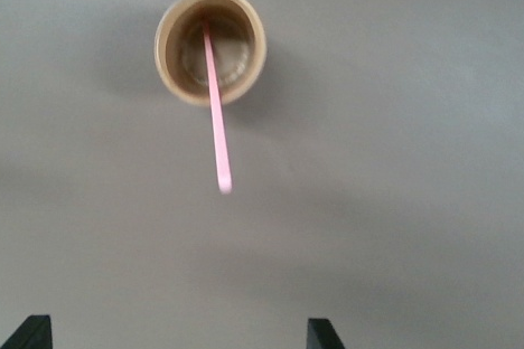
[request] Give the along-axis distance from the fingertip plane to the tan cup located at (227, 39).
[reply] Ignoring sideways offset, the tan cup located at (227, 39) is ahead of the fingertips along the tool axis by 274 millimetres.
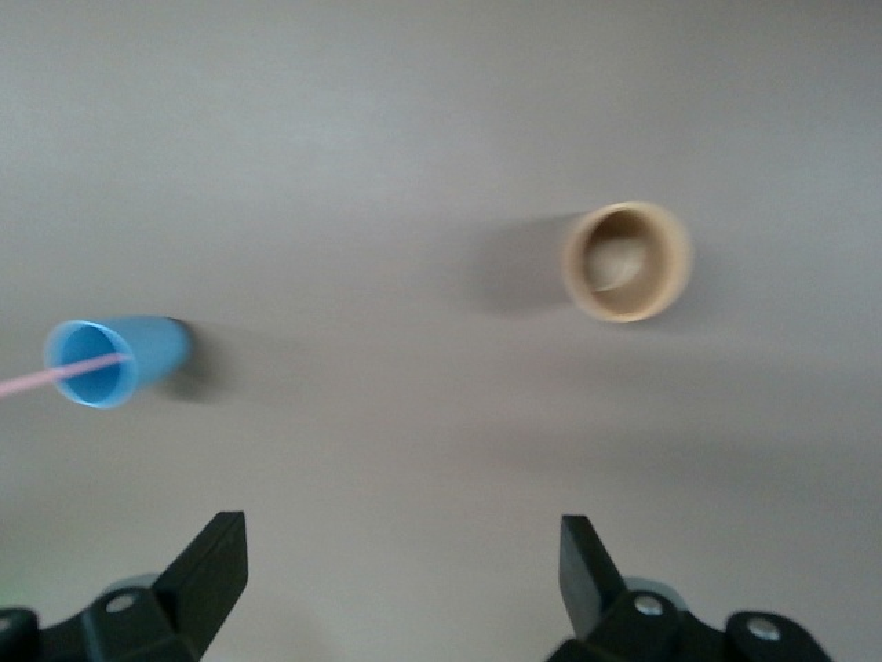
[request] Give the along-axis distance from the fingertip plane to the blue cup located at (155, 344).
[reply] Ignoring sideways offset, the blue cup located at (155, 344) is ahead of the fingertips along the tool axis by 346 millimetres.
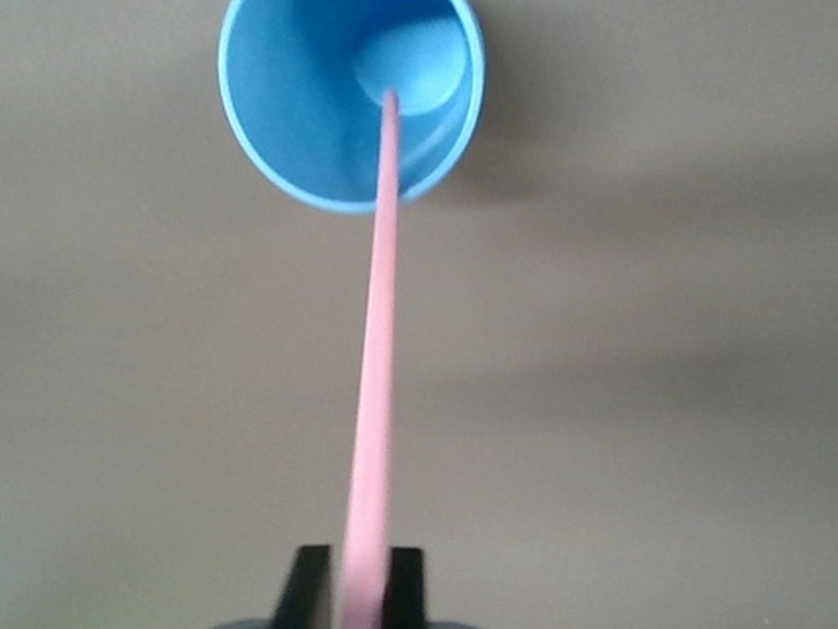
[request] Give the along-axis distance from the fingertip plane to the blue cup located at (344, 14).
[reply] Ignoring sideways offset, the blue cup located at (344, 14) is ahead of the fingertips along the tool axis by 144 millimetres.
